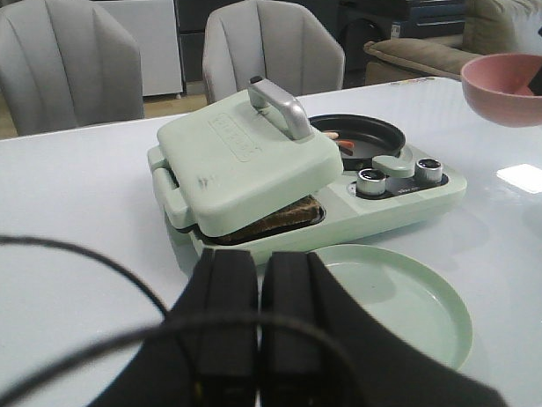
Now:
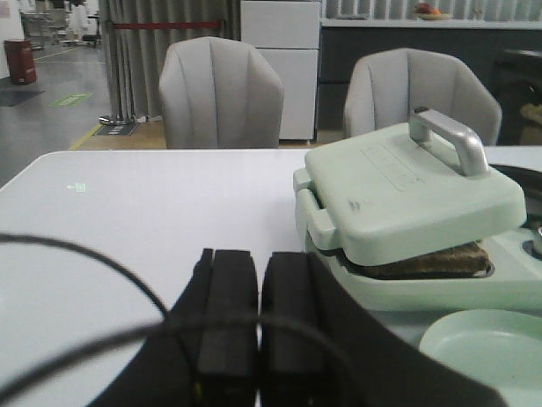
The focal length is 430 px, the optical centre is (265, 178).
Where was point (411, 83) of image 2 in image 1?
[263, 33]
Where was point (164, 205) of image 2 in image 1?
[17, 204]
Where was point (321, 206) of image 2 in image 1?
[176, 184]
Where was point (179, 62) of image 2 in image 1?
[11, 30]
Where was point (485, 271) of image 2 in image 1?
[319, 217]
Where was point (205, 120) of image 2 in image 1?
[56, 91]
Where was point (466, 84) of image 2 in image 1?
[311, 30]
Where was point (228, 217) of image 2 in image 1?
[89, 204]
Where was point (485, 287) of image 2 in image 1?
[320, 230]
